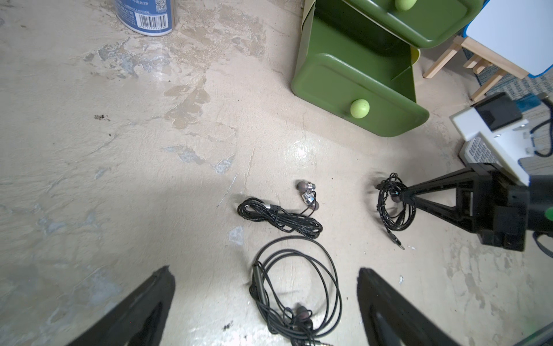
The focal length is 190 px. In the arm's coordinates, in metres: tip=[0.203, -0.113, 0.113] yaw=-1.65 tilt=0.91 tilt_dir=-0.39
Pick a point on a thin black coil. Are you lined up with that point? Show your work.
Thin black coil: pixel (301, 285)
Where the gripper would land if lowered vertically: (228, 265)
Offset right in the image ≈ 0.077 m
Offset up in the image ≈ -0.019 m
Image right, in the arm's axes = (cos(yaw), sin(yaw)) = (cos(-1.65), sin(-1.65)) = (-0.079, -0.997)
Image up, in the arm's axes = (-sin(yaw), cos(yaw)) = (0.997, -0.079)
Move = offset right × image right + offset up × image up = 0.077 × (-0.079, -0.997) + (-0.019) × (0.997, -0.079) = (-0.025, -0.075) m
Goal = tip + move = (0.203, -0.113) + (-0.025, -0.075) = (0.178, -0.188) m
Distance to move = √((-0.025)² + (-0.075)²) = 0.079 m
Lined up (within 0.02 m)? 0.079 ≥ 0.02, so no
